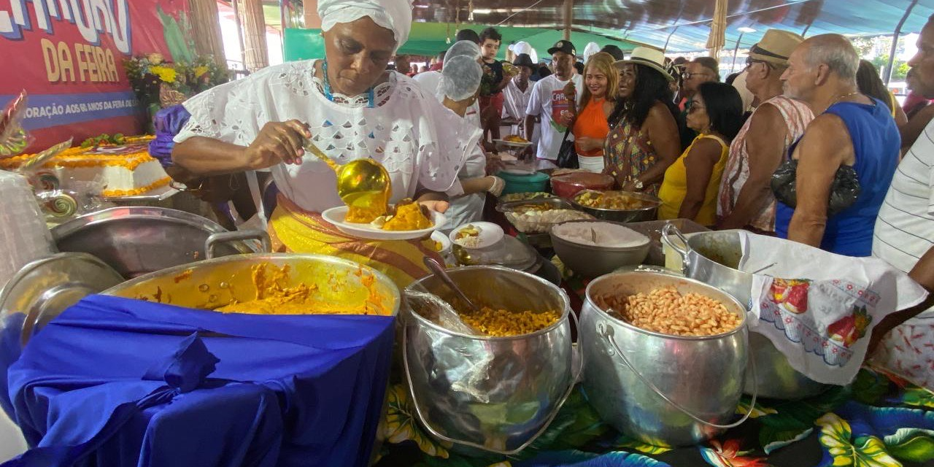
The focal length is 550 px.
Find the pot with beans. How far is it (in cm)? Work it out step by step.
Location: (663, 356)
Edge pixels: (600, 277), (723, 429)
Apparent size = sqrt((723 - 600)**2 + (429 - 277)**2) = 196 px
True size ~ 34.1 cm
Depth = focal length * true size / apparent size = 550 * 34.1 / 196 = 95.7 cm
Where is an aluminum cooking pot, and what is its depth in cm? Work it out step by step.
Location: (489, 365)
Edge pixels: (464, 451), (516, 272)
Apparent size = sqrt((516 - 464)**2 + (451 - 272)**2) = 186 px
True size ~ 30.6 cm
Depth = focal length * true size / apparent size = 550 * 30.6 / 186 = 90.5 cm
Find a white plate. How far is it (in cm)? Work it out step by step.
Location: (376, 230)
Edge pixels: (321, 216), (444, 224)
Apparent size = sqrt((444 - 321)**2 + (224 - 216)**2) = 123 px
True size ~ 27.1 cm
Depth = focal length * true size / apparent size = 550 * 27.1 / 123 = 121.2 cm
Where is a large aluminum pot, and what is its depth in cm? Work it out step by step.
Location: (243, 287)
Edge pixels: (103, 292), (391, 281)
Apparent size = sqrt((391 - 103)**2 + (292 - 281)**2) = 288 px
True size ~ 57.3 cm
Depth = focal length * true size / apparent size = 550 * 57.3 / 288 = 109.4 cm
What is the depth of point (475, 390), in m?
0.868
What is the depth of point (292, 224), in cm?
149.2
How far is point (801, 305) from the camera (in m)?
1.052
